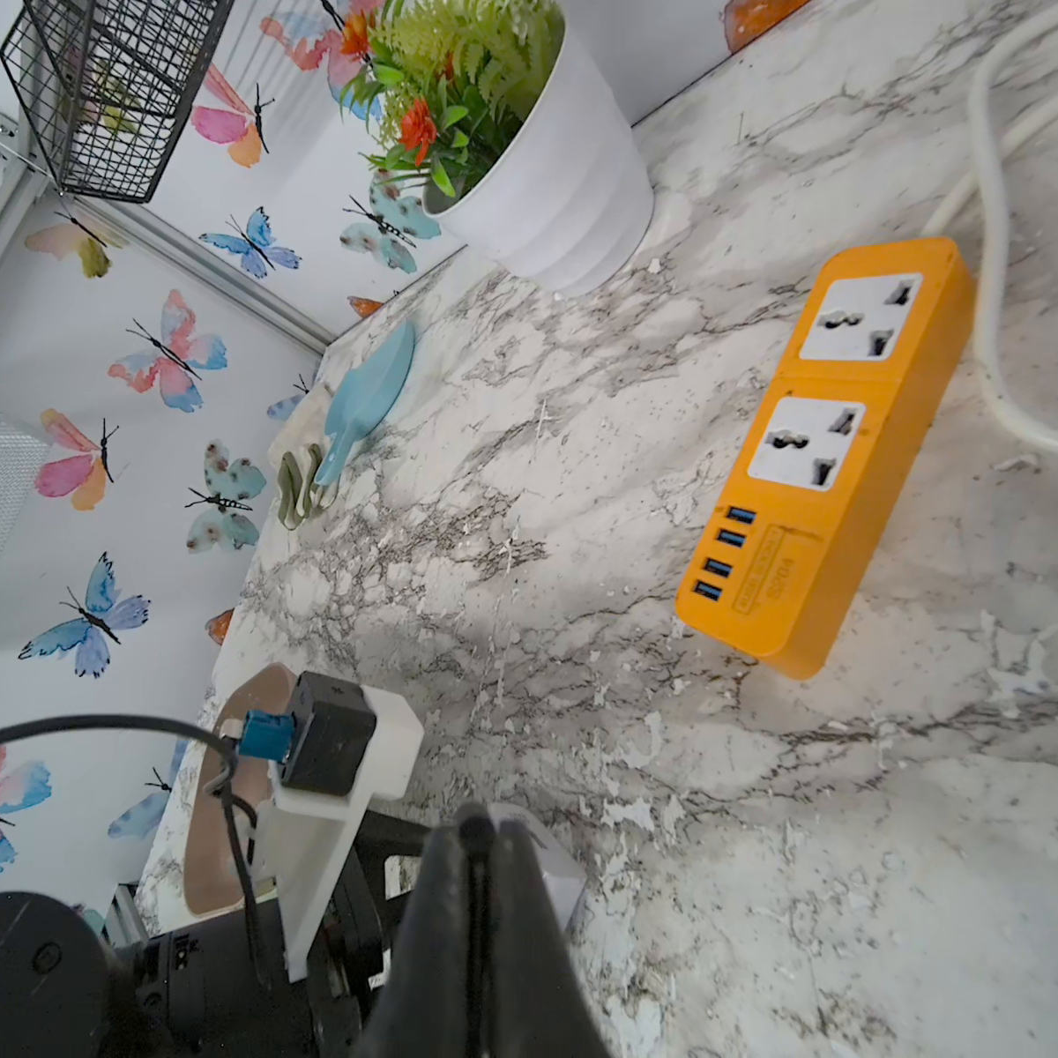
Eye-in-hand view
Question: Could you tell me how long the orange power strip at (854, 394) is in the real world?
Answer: 15.6 centimetres

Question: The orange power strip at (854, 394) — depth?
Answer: 21.6 centimetres

